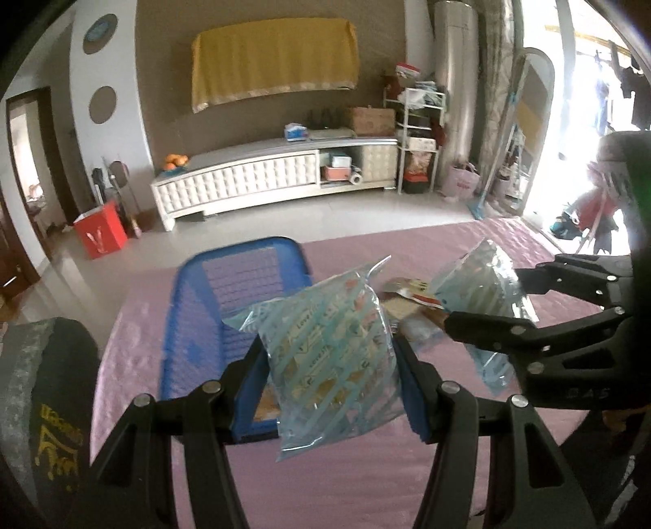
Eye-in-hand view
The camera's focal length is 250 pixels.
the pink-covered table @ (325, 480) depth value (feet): 0.7
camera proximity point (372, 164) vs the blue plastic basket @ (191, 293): blue plastic basket @ (191, 293)
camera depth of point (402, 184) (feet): 5.7
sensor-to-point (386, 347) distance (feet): 0.3
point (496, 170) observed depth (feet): 5.4
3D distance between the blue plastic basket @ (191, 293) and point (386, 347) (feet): 1.0
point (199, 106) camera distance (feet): 4.0
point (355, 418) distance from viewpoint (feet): 0.3
